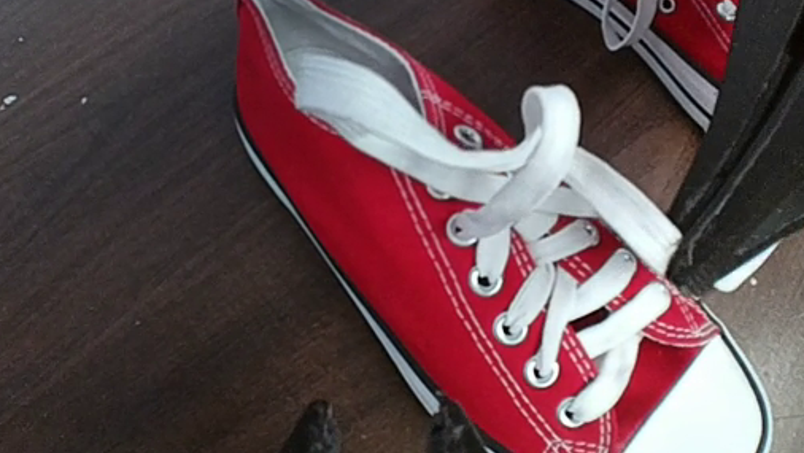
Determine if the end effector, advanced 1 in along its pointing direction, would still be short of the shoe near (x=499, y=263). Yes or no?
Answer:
Yes.
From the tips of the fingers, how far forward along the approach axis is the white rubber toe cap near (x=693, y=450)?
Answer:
0.5 in.
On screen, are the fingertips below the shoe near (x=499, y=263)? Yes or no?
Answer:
Yes.
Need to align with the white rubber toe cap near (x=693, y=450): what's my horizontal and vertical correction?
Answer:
3.6 in to the right / 1.8 in down.
